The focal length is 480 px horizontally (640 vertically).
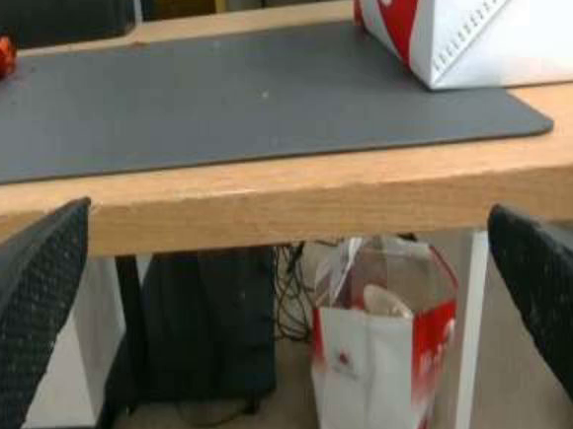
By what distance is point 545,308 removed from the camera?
0.106 meters

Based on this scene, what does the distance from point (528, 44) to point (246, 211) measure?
0.693 feet

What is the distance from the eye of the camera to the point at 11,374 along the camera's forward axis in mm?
79

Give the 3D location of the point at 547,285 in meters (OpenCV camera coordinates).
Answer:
(0.054, 0.011, 0.105)

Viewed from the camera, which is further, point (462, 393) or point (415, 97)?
point (462, 393)

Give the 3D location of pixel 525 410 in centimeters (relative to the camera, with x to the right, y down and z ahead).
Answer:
(55.8, 34.7, 119.3)

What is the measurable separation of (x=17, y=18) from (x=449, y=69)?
638 millimetres

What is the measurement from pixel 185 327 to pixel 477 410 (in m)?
0.766

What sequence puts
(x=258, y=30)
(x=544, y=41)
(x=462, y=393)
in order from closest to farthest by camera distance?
(x=544, y=41) → (x=258, y=30) → (x=462, y=393)

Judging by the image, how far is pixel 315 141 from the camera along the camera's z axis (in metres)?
0.270

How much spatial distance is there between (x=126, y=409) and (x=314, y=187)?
3.793 ft

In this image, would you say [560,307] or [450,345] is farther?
[450,345]

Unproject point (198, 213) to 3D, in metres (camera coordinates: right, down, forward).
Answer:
(-0.043, 0.000, 0.229)

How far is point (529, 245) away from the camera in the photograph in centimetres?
11.0

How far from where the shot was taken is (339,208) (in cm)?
22.8

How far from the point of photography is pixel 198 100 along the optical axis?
1.181 ft

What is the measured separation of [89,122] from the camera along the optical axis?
0.333 m

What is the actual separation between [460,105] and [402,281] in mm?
883

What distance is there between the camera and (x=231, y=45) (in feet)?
1.768

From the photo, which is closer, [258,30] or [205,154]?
[205,154]

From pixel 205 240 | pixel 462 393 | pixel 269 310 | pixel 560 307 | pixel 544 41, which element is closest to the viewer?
pixel 560 307

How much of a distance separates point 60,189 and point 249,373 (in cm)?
101.7

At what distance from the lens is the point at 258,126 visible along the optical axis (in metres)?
0.298
